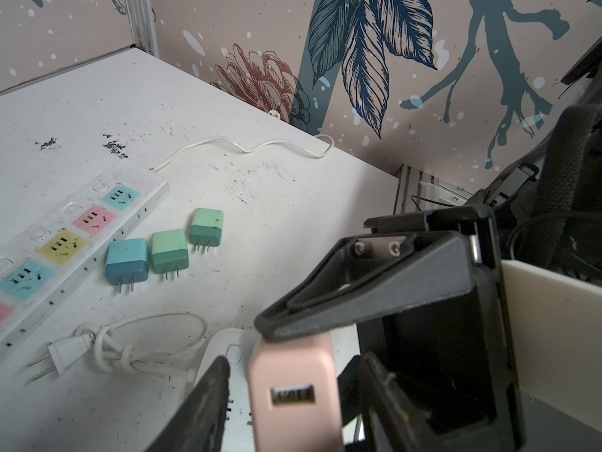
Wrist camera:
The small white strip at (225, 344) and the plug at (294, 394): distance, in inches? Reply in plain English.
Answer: roughly 9 inches
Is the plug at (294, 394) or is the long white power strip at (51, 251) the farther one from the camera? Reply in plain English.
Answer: The long white power strip is the more distant one.
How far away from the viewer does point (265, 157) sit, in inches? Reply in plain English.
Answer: I'd say 20 inches.
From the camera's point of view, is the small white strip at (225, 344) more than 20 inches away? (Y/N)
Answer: N
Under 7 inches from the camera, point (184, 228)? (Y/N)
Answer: N
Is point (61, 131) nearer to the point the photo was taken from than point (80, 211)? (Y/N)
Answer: N
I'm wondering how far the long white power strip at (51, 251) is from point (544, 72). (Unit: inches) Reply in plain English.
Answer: Roughly 29 inches in a straight line.
